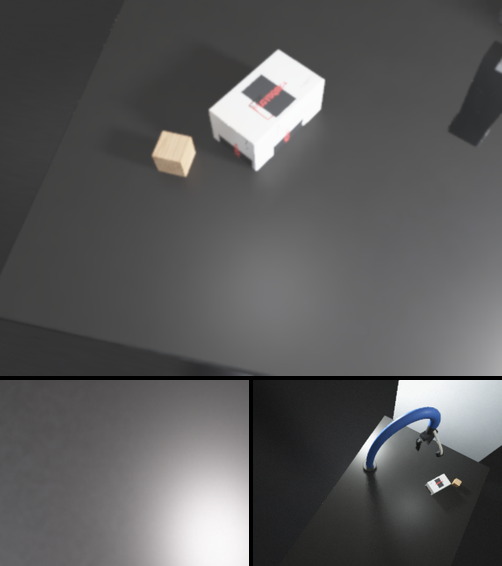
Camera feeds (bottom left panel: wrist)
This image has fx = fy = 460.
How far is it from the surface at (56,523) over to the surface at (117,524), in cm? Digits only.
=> 4.7
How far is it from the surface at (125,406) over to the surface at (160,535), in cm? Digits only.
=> 11.4
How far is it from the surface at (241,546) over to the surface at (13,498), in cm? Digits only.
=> 17.9
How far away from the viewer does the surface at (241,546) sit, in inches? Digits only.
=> 14.3
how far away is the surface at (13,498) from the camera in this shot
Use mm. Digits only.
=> 351
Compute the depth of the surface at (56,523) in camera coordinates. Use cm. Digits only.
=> 36.2
